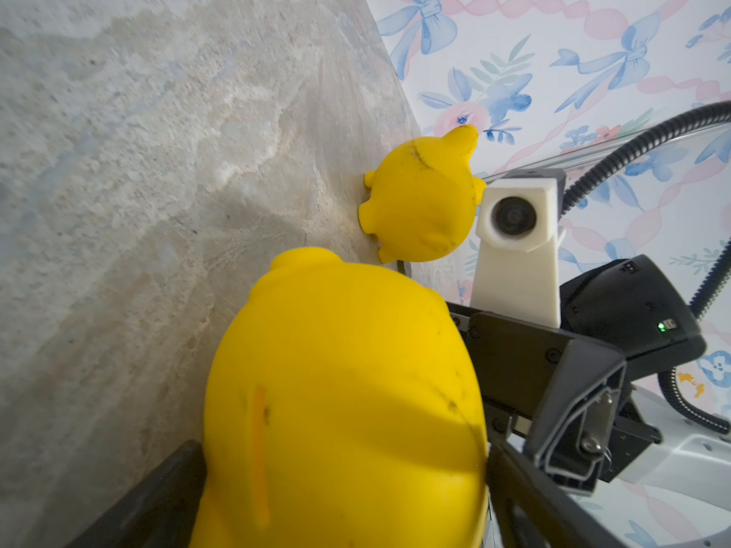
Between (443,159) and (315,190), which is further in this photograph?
(443,159)

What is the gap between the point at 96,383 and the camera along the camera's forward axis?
0.284 feet

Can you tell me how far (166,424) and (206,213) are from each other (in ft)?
0.26

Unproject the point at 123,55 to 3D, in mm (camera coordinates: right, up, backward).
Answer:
(-91, 77, -111)

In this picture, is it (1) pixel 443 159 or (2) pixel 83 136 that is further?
(1) pixel 443 159

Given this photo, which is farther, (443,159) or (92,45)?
(443,159)

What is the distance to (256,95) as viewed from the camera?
0.584 feet

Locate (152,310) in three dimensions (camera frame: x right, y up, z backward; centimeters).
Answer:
(-7.6, -1.2, -10.5)

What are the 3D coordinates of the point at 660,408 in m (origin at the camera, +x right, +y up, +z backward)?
(0.235, -0.101, -0.258)

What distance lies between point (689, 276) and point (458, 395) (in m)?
0.88

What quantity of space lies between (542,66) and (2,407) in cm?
77.8

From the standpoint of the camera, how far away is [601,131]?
0.75m

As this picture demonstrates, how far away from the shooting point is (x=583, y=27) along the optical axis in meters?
0.54

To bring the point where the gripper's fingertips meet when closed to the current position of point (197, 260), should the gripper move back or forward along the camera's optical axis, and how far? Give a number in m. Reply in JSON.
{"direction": "forward", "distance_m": 0.031}

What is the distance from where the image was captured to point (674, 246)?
0.70 meters

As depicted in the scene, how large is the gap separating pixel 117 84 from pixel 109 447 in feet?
0.38

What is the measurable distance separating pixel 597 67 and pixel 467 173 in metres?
0.55

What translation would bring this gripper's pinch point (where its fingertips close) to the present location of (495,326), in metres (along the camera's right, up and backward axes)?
(0.078, 0.024, -0.083)

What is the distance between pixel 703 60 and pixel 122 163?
3.018 feet

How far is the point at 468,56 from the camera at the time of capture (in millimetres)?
569

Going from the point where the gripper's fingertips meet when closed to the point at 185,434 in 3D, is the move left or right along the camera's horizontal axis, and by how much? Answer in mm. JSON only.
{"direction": "left", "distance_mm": 61}

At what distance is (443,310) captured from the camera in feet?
0.32

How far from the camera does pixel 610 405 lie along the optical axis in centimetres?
14.0

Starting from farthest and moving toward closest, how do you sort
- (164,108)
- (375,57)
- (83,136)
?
(375,57) > (164,108) > (83,136)

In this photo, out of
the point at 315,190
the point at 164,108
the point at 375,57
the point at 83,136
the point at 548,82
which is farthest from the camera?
the point at 548,82

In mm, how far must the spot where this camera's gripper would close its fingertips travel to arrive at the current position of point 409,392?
32

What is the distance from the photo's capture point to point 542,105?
0.68 m
